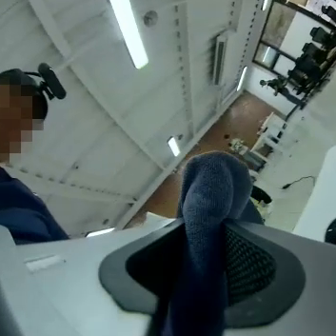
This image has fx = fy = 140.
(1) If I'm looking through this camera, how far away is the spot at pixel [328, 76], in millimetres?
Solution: Approximately 1766 mm.
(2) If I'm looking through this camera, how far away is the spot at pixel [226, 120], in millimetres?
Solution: Approximately 4710 mm.
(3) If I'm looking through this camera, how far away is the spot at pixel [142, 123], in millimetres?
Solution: Approximately 2963 mm.
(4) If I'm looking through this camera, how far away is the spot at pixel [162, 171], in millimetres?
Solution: Approximately 5111 mm.
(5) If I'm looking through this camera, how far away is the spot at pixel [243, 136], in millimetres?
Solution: Approximately 4412 mm.
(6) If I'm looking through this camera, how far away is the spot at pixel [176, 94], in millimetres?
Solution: Approximately 3057 mm.
